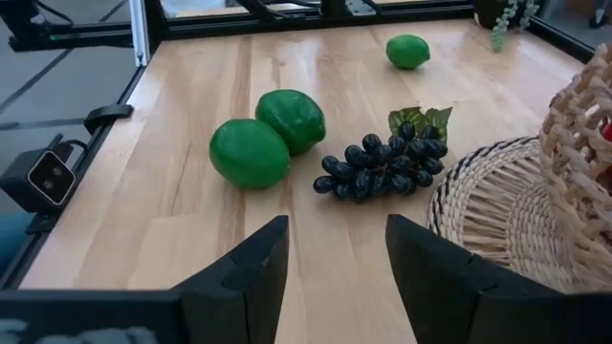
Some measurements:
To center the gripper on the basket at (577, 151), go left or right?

right

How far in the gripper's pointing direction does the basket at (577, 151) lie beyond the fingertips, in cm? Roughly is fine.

9

